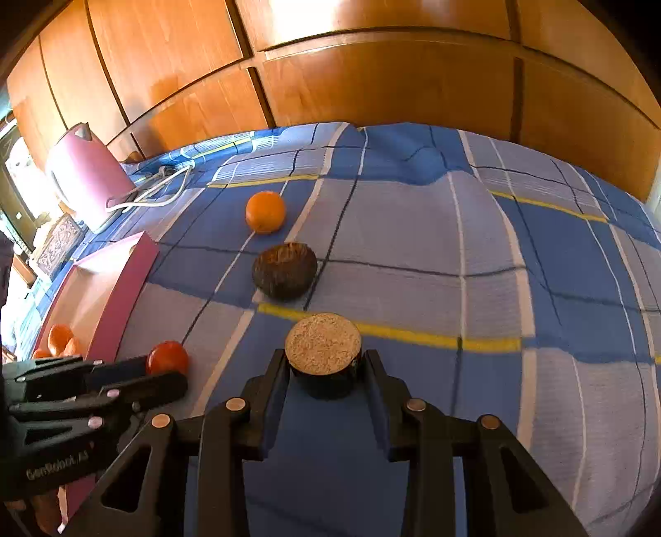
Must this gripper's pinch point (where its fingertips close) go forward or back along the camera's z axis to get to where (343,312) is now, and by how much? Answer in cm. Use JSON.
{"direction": "forward", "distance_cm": 2.3}

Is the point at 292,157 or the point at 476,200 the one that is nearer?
the point at 476,200

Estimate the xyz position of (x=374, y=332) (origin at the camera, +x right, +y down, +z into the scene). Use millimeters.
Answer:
(28, 25, 140)

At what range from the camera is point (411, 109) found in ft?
0.925

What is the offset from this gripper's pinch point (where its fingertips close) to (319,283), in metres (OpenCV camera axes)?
(-0.005, -0.040, 0.041)

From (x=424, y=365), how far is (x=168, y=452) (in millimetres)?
120

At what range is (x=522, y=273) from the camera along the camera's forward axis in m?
0.119

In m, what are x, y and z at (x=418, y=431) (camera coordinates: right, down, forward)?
(0.028, 0.043, 0.065)

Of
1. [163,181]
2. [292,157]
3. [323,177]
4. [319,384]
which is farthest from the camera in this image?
[163,181]

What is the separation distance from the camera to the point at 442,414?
6.9 centimetres

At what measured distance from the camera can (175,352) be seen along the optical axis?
131mm

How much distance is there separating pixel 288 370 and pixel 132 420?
126mm

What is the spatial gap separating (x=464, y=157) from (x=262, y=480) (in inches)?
13.03

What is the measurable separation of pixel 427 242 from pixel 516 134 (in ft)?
0.977

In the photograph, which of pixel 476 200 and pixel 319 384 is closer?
pixel 319 384

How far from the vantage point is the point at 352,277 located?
0.549 feet

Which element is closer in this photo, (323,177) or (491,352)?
(491,352)

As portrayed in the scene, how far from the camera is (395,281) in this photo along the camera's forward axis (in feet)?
0.520

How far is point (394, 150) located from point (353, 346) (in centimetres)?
23.9

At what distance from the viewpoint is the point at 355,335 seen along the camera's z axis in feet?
0.374

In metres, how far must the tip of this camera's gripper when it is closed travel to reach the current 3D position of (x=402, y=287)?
0.065

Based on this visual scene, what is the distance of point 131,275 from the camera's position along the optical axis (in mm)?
191

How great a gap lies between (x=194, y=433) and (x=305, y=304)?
0.108 meters

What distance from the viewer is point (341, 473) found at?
0.095m

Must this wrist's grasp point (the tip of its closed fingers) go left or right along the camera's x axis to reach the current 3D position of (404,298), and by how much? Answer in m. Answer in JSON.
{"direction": "right", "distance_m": 0.047}

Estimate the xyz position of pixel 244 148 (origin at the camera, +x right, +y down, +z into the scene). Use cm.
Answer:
(-14.3, -24.8, 38.5)

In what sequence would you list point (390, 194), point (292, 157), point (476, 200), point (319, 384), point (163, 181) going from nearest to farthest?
point (319, 384)
point (476, 200)
point (390, 194)
point (292, 157)
point (163, 181)
